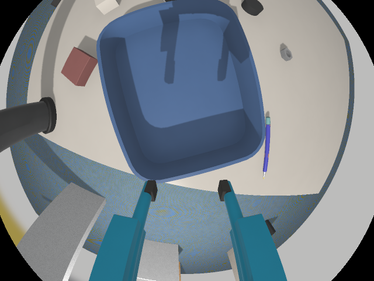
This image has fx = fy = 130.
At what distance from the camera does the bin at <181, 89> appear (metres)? Looks like 0.183 metres.
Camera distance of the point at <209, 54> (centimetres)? It's 16.7 centimetres away.
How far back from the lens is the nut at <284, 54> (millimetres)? Close to 159 millimetres.
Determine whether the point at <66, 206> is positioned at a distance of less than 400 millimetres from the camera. no
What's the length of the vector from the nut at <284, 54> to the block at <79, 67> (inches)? 15.3 inches or so.
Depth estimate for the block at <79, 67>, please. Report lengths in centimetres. 13.1 centimetres.
